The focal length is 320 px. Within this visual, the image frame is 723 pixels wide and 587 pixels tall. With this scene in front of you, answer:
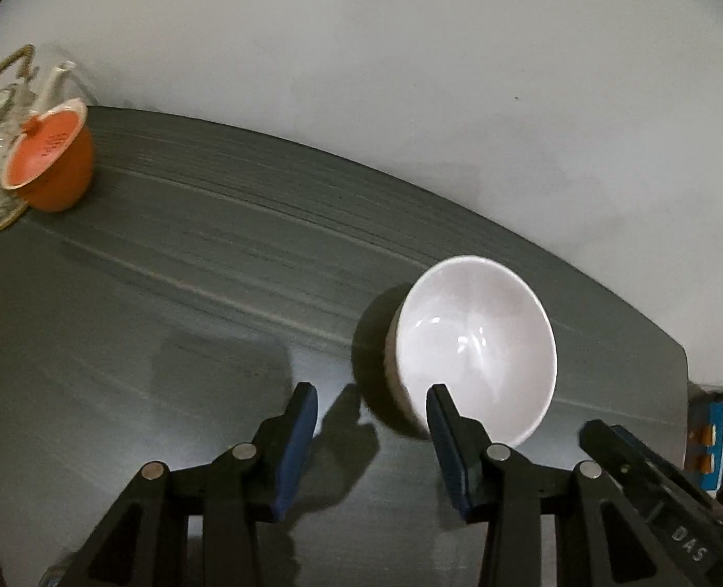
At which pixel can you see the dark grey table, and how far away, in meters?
[169, 311], 0.178 meters

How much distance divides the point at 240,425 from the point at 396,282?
14.1 centimetres

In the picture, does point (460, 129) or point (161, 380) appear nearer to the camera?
point (161, 380)

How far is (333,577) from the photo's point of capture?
0.457 ft

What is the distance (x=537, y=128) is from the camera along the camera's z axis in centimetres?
20.2

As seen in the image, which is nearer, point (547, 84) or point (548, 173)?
point (547, 84)

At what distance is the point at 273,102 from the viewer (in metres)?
0.249

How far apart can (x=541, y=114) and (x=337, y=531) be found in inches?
12.73

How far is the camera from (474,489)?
63 millimetres

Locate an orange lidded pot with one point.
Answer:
(53, 161)

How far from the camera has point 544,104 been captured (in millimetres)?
181

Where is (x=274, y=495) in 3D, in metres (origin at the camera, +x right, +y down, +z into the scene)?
(-0.021, 0.047, 0.063)

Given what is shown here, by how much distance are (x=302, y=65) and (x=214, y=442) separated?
0.923ft

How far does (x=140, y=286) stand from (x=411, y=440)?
0.206 meters

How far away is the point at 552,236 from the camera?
0.293m

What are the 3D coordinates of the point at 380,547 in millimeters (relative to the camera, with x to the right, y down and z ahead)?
(11, 159, 154)

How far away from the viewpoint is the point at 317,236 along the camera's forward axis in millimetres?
223

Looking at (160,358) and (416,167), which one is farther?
(416,167)

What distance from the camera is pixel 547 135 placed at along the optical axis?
0.203 meters

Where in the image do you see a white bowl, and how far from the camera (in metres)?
[475, 347], 0.175 metres
